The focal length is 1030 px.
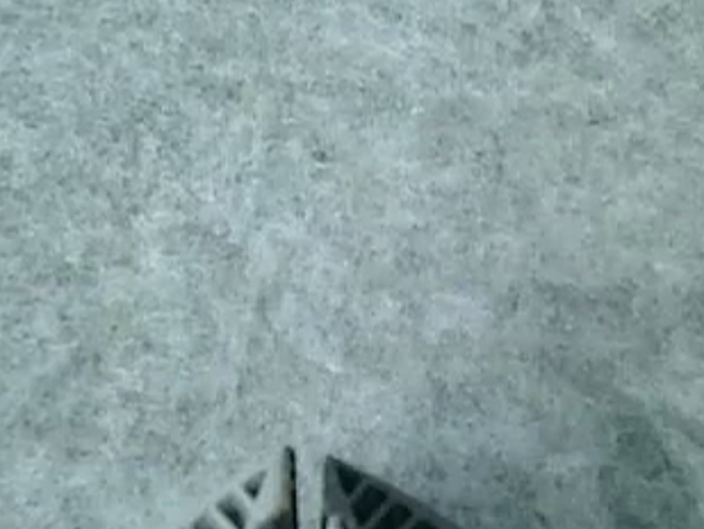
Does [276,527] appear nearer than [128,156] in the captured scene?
Yes

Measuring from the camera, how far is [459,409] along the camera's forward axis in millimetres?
185

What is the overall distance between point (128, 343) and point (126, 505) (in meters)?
0.030

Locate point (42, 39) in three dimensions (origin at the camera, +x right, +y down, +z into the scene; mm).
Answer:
(-62, -45, 217)

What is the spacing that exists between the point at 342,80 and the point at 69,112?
55 millimetres

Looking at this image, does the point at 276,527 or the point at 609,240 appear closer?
the point at 276,527

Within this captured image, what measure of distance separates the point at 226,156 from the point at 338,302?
0.125 ft

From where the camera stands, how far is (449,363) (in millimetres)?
189

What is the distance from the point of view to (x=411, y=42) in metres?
0.224

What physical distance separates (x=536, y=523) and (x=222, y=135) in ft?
0.318

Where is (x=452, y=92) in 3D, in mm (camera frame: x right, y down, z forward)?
(21, -36, 219)

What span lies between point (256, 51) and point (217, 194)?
3.5 centimetres

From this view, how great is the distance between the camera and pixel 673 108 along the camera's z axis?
222 mm

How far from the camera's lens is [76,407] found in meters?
0.180

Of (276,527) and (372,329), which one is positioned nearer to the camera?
(276,527)

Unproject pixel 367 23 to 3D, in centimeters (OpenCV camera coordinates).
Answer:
(0.4, -5.1, 22.5)

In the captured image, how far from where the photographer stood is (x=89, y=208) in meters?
0.199

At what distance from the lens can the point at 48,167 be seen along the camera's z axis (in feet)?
0.665

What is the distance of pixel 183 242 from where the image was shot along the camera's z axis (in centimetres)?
19.7

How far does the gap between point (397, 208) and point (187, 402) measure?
0.056 m

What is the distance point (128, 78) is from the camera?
214 millimetres
